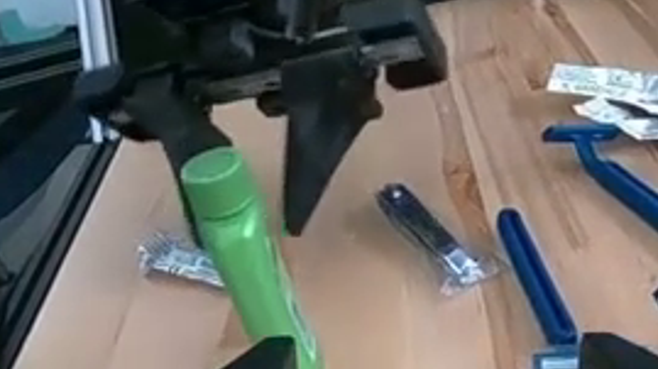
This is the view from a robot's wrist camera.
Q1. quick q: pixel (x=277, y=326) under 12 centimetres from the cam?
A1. Nope.

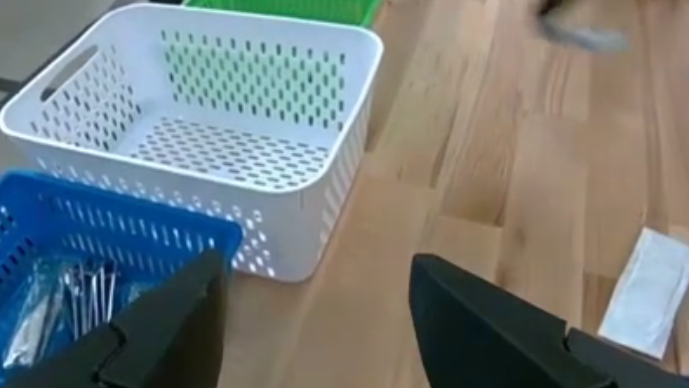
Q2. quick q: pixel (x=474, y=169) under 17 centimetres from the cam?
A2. Nope.

